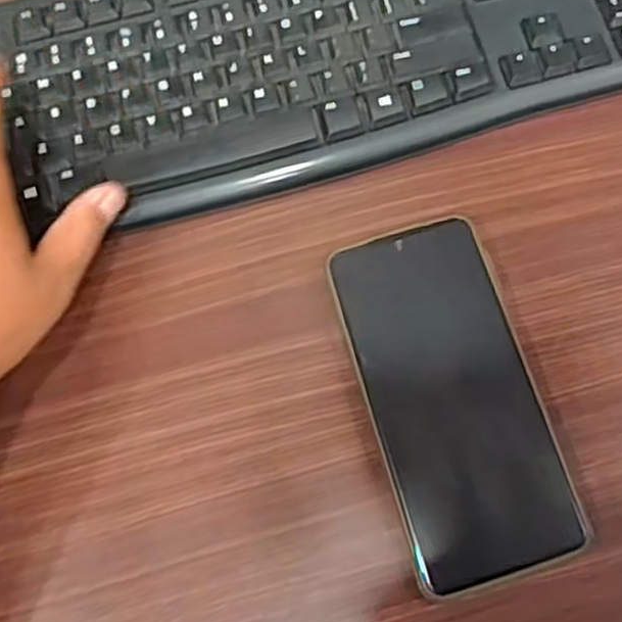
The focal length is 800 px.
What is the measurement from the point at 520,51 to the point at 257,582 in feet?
0.96

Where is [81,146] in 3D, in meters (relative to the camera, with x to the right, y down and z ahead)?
(-0.118, -0.085, 0.419)

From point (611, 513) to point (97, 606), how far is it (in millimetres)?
231

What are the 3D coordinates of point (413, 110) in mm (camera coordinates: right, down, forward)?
(53, -104, 408)

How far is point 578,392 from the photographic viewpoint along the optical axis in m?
0.38

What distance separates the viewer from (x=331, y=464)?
0.38m

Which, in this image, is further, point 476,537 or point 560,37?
point 560,37

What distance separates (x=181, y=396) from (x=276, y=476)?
59mm

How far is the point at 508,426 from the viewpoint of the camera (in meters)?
0.36

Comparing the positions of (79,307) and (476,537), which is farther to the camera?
(79,307)

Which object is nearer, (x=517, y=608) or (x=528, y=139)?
(x=517, y=608)

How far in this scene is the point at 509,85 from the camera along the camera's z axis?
0.41 m

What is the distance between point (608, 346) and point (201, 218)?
0.21 metres

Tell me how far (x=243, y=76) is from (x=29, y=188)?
123 millimetres

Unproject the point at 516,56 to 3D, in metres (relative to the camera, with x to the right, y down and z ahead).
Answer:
(0.109, -0.135, 0.408)

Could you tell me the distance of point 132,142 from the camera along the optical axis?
16.41 inches

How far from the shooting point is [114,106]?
0.42 metres

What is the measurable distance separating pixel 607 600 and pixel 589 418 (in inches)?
3.04

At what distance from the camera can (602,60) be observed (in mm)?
404

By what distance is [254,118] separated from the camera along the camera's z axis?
41.3 centimetres

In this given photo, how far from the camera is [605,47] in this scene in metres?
0.41
